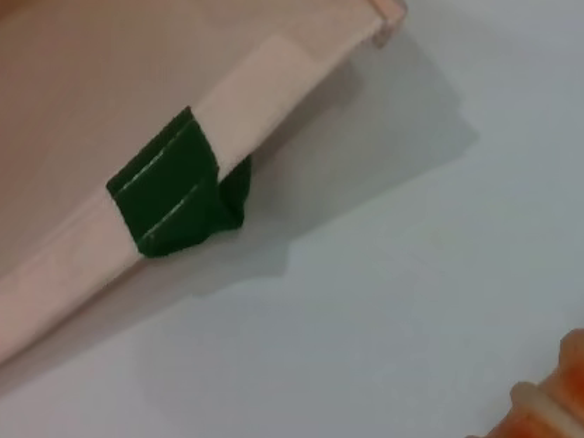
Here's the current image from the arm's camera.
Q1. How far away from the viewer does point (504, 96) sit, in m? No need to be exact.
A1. 0.27

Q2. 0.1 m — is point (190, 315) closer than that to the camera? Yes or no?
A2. No

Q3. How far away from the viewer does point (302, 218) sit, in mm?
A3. 268

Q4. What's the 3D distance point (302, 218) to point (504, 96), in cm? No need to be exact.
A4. 8

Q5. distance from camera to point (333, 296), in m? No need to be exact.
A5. 0.25

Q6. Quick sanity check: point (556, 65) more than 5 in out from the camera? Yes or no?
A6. Yes

